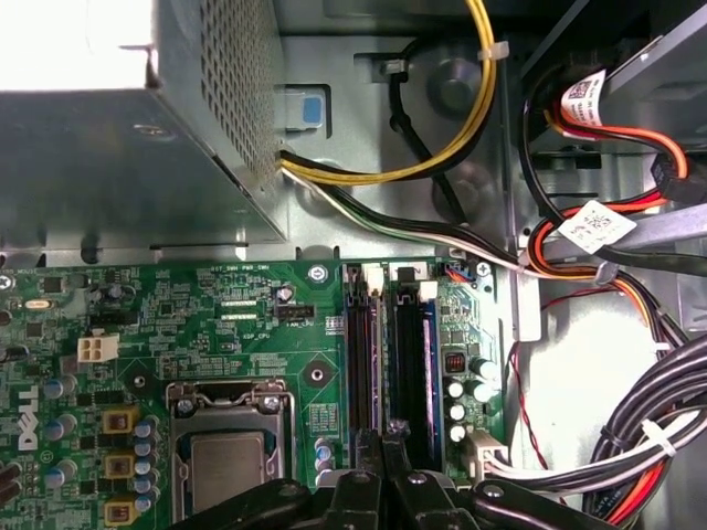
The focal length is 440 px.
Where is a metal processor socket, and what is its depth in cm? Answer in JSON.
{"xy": [227, 465], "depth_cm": 17.9}
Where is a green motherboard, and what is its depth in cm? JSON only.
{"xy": [244, 320], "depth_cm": 18.8}
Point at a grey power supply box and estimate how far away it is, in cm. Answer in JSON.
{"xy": [112, 155], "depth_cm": 7.2}
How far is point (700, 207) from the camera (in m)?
0.10
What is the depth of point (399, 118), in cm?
20.5
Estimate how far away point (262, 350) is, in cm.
18.8
